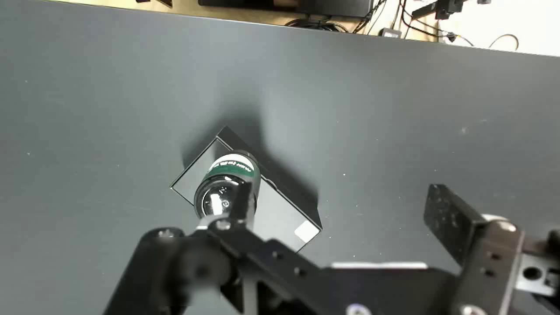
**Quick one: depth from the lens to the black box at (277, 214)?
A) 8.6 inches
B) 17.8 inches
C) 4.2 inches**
B) 17.8 inches

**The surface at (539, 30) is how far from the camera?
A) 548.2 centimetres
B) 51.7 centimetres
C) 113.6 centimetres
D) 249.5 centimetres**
C) 113.6 centimetres

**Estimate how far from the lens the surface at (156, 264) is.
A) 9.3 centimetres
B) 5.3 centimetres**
A) 9.3 centimetres

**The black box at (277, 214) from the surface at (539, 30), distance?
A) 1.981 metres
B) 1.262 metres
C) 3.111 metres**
B) 1.262 metres

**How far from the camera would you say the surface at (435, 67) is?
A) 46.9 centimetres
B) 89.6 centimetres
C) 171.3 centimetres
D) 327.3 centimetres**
A) 46.9 centimetres

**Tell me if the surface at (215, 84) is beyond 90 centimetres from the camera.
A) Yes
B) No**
B) No

